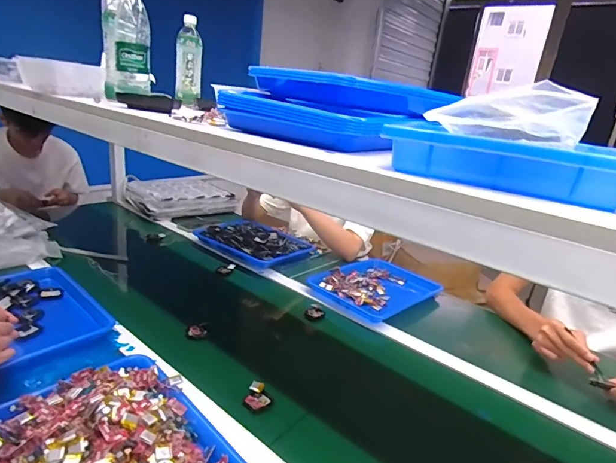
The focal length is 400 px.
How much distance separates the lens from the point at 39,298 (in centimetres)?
82.3

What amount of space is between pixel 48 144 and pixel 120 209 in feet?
1.344

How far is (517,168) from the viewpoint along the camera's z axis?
0.345 metres

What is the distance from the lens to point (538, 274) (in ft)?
1.021

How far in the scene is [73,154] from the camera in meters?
1.636

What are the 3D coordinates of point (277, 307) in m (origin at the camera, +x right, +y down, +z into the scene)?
(-0.095, 0.236, 1.240)

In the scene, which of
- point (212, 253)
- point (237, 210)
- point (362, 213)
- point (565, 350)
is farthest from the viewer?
point (237, 210)

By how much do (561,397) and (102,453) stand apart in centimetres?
80.9

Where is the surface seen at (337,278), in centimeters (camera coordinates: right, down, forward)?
(7.8, 12.4, 104.8)

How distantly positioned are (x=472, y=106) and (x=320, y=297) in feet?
2.285

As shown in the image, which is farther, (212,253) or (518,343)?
(212,253)

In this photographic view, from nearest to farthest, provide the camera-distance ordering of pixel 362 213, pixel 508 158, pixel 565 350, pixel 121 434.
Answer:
pixel 508 158 < pixel 362 213 < pixel 121 434 < pixel 565 350

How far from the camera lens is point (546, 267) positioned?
30.6 cm

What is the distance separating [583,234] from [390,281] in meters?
0.822

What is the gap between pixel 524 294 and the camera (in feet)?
3.785

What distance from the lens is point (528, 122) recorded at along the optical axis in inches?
12.15

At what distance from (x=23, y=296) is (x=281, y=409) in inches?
23.28

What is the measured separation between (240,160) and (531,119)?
29.9cm

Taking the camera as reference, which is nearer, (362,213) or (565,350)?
(362,213)

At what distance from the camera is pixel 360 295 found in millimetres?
987

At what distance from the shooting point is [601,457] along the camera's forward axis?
62.6 cm

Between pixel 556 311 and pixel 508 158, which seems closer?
pixel 508 158

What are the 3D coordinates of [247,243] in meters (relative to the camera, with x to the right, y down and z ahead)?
(-0.171, 0.035, 1.128)
